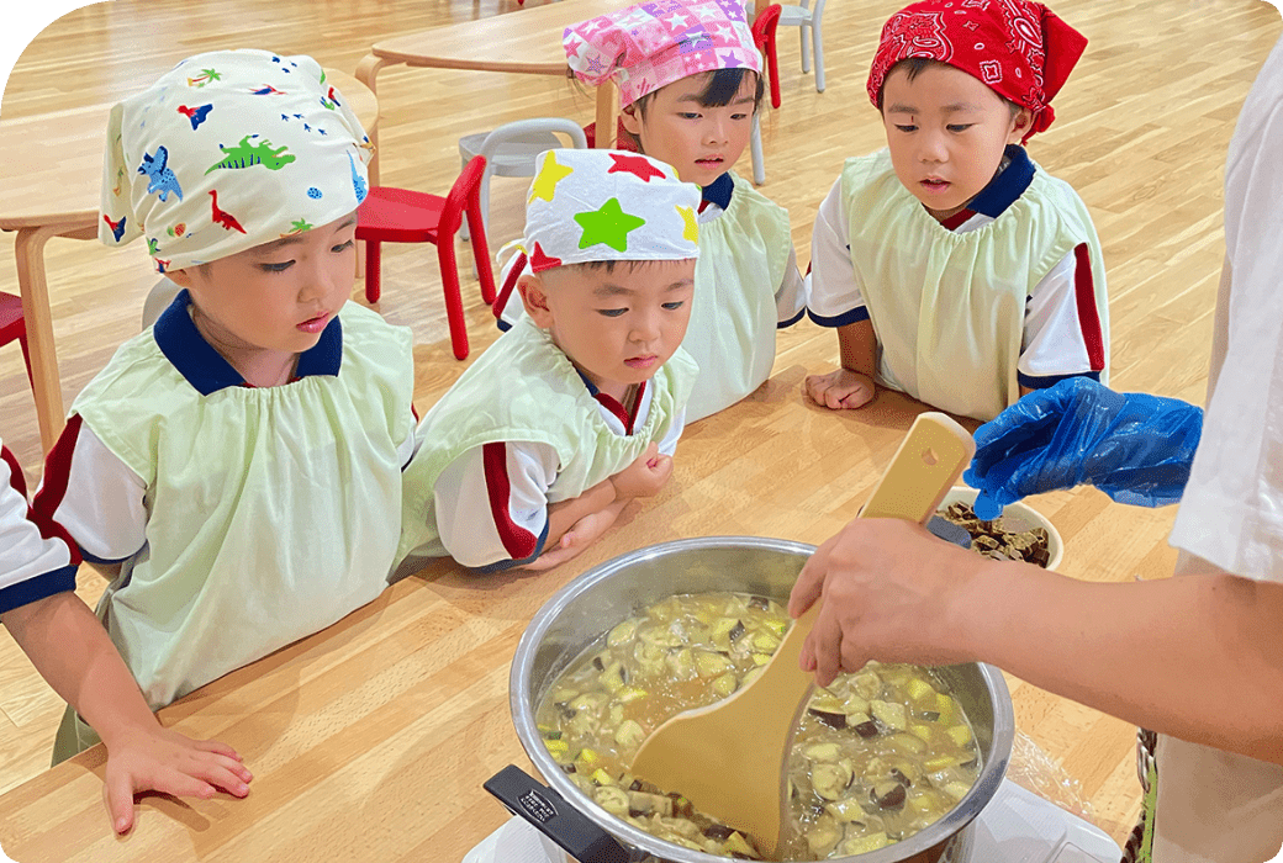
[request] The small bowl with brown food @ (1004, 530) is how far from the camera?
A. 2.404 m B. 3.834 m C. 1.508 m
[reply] C
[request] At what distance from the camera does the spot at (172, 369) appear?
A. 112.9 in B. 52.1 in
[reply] B
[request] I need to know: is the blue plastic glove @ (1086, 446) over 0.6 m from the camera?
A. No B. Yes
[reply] B
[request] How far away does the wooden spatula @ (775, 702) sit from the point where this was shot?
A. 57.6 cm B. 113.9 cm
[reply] B
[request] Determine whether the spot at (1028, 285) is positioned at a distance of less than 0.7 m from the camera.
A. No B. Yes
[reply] A
